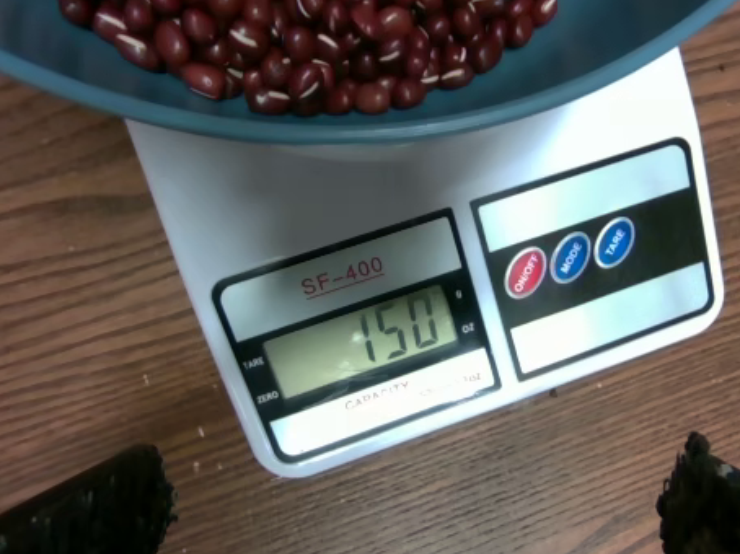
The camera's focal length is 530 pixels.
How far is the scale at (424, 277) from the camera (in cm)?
15.3
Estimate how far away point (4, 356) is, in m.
0.15
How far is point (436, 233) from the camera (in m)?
0.15
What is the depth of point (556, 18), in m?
0.12
